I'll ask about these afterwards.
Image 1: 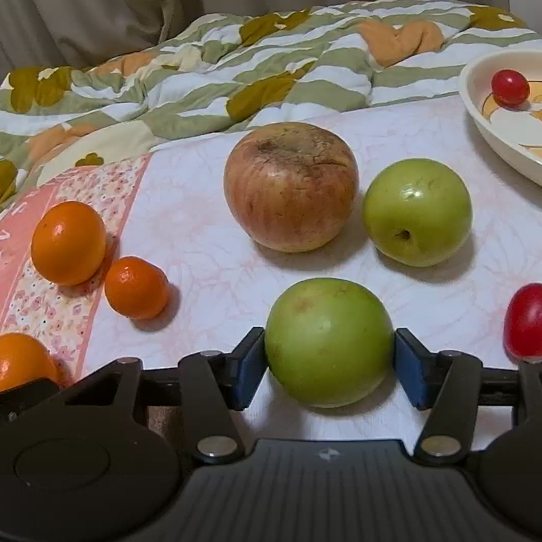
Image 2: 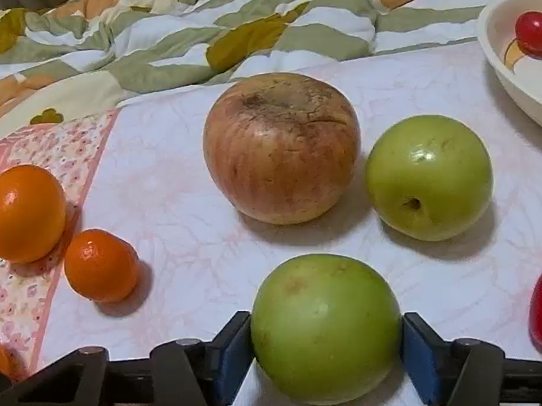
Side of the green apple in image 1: right.
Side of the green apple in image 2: right.
